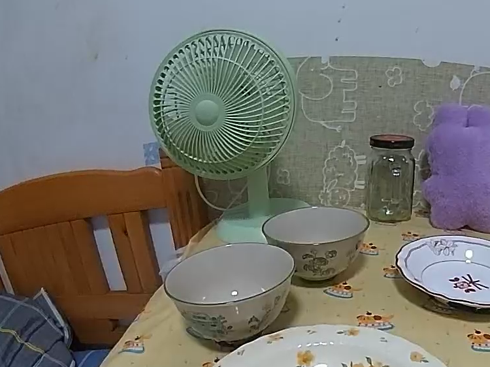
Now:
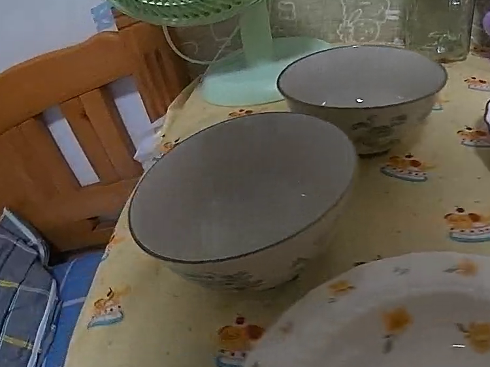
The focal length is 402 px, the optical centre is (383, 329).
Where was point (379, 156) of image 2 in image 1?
[324, 282]
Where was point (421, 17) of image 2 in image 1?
[375, 186]
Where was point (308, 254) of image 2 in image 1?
[259, 316]
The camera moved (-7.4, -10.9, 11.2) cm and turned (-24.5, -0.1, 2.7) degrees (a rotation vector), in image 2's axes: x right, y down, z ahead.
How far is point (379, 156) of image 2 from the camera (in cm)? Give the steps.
Same point in image 1: (324, 282)
Lens distortion: too large to triangulate
Depth ≈ 30.5 cm
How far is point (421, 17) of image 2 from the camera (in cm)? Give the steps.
Same point in image 1: (375, 186)
Lens distortion: too large to triangulate
Depth ≈ 35.9 cm
